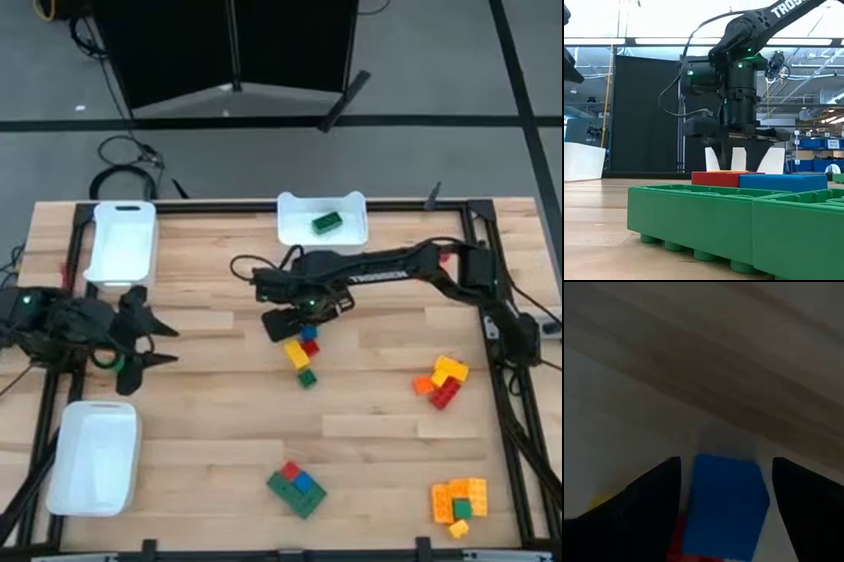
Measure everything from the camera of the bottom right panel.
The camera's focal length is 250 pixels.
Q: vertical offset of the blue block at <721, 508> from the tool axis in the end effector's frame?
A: Down: 0.6 cm.
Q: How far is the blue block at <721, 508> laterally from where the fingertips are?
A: Left: 0.4 cm.
